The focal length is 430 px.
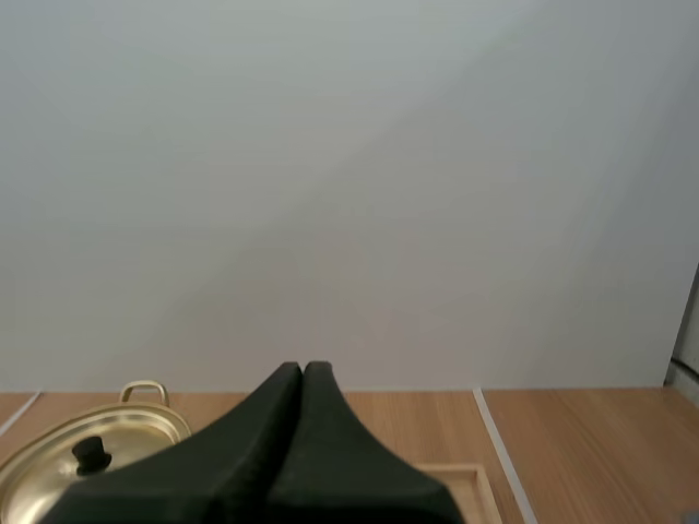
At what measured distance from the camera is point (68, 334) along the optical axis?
21.83 inches

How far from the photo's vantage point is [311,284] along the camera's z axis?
52.1cm

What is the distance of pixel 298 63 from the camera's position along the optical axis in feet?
1.40

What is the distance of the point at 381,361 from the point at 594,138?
36.4cm

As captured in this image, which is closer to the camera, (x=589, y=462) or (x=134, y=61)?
(x=134, y=61)

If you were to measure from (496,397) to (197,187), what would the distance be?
1.504ft

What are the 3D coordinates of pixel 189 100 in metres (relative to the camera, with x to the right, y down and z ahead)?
(-0.171, -0.173, 0.441)

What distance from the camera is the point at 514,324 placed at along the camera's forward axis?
21.21 inches

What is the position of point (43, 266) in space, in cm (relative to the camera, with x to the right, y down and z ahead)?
(-38.1, 0.1, 51.7)

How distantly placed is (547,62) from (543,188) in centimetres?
13.0

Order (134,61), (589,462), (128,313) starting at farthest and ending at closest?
(128,313) > (589,462) > (134,61)

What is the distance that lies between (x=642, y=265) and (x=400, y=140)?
1.091 ft

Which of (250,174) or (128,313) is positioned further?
(128,313)

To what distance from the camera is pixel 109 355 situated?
566 millimetres

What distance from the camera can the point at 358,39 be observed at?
16.53 inches

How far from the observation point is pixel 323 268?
0.51m

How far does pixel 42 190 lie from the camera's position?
478mm

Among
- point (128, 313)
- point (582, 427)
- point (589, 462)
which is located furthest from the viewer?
point (128, 313)

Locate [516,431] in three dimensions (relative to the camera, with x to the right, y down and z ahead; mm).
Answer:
(195, 197, 500)

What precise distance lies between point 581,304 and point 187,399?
0.53 meters

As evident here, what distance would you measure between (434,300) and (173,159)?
34.6cm

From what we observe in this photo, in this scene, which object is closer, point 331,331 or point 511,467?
point 511,467

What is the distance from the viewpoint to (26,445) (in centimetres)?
39.8
